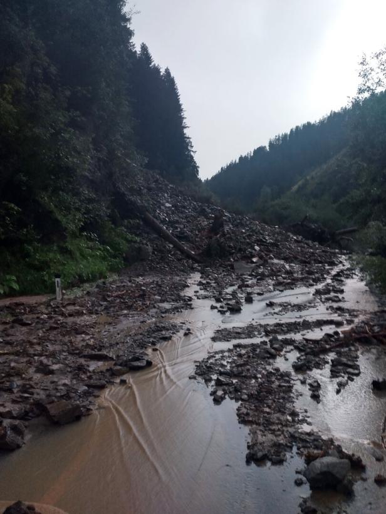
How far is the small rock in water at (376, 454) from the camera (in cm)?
392.0
